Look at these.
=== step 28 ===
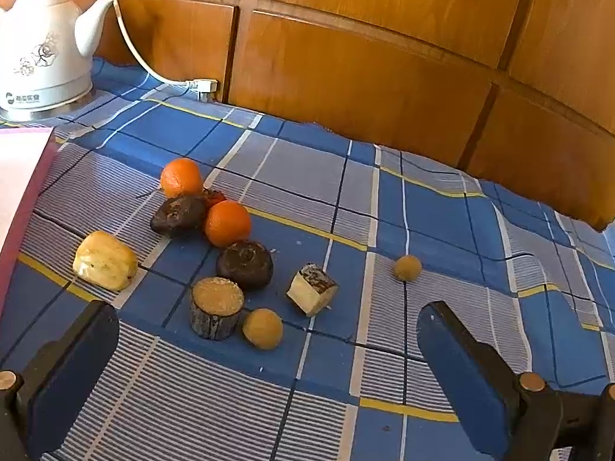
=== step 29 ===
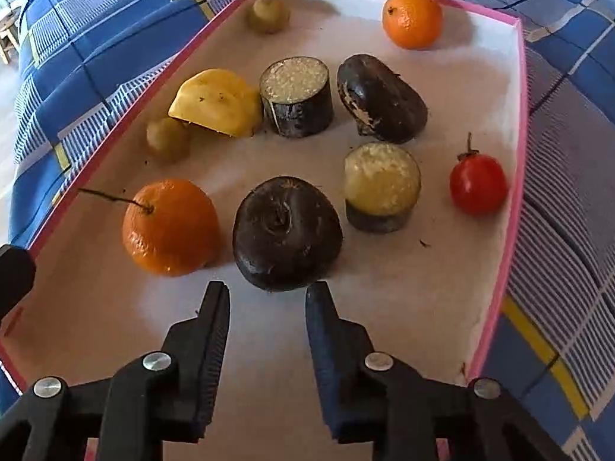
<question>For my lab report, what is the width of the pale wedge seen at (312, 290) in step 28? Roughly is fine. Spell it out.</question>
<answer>Thirty-three millimetres</answer>
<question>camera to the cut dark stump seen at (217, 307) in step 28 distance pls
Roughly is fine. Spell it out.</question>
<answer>Two hundred twenty millimetres</answer>
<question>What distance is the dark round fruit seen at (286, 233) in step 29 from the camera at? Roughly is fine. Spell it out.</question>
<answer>One hundred thirty-three millimetres</answer>
